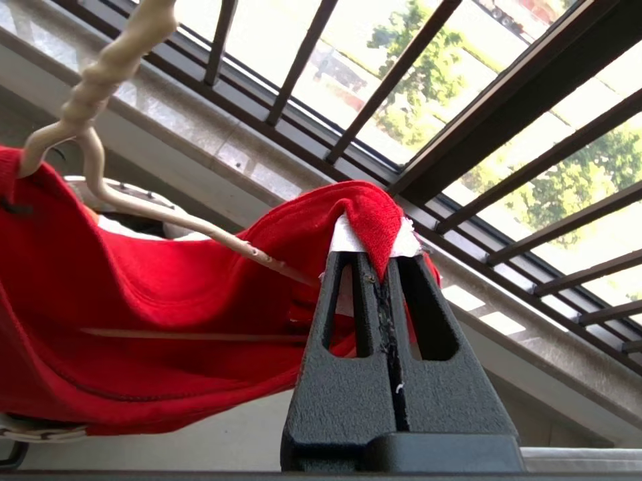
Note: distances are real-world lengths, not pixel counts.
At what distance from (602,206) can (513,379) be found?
50.8cm

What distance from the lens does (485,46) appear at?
2.010 feet

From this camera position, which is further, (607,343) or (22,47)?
(607,343)

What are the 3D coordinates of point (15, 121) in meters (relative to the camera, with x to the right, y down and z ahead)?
(-0.655, -0.256, 0.940)

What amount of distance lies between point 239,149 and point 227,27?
0.657ft

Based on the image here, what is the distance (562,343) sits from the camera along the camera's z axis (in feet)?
2.98

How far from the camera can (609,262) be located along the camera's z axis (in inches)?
28.91

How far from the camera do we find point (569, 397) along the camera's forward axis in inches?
38.89

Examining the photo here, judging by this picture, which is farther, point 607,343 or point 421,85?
point 607,343

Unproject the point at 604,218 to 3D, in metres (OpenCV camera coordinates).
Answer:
(0.481, -0.038, 0.715)

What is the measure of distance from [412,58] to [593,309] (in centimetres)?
64.9

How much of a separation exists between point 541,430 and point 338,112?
910mm

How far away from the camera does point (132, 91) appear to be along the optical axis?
2.477 feet

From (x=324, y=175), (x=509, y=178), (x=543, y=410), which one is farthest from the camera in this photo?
(x=543, y=410)

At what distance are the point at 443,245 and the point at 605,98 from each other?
0.36 m

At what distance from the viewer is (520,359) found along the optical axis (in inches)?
36.42

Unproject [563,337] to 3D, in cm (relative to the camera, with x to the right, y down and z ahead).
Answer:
(52.2, 20.9, 90.9)

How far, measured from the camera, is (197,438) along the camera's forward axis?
849 mm

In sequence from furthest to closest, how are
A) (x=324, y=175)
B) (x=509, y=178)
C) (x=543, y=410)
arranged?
(x=543, y=410) > (x=324, y=175) > (x=509, y=178)

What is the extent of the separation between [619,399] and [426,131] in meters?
0.75

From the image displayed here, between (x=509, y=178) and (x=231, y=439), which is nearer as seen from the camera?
(x=509, y=178)

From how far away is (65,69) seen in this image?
0.73 m

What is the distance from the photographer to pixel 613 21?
479 mm
